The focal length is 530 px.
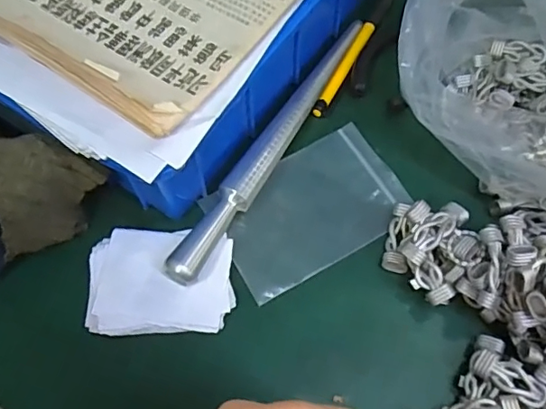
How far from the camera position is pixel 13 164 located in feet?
0.967

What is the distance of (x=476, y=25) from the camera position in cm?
37.7

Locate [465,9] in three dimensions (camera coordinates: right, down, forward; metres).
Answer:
(0.135, -0.137, 0.373)

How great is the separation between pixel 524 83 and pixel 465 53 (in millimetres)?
48

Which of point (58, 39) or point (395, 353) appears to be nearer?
point (58, 39)

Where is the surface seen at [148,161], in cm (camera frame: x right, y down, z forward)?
(-6.1, -2.1, 26.0)

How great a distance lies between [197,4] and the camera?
300 millimetres

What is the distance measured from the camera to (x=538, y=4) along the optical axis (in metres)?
0.319

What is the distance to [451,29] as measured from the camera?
375mm

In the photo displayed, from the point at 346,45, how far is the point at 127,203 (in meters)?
0.197

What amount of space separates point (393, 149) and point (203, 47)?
0.155 metres

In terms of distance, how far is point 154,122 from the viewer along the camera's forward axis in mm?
260

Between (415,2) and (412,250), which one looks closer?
(412,250)

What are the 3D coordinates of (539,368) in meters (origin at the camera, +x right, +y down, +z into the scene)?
(0.138, 0.085, 0.275)

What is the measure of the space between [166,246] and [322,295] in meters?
0.100

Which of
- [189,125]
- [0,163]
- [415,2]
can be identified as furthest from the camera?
[415,2]

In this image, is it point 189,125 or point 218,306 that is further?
point 218,306

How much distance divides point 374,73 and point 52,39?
0.224 metres

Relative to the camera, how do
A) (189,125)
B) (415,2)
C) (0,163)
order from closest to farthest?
(189,125), (0,163), (415,2)

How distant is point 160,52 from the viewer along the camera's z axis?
0.284 metres

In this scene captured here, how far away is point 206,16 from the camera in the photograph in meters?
0.297

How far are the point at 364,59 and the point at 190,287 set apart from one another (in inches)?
8.13

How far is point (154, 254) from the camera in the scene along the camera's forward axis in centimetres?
32.2
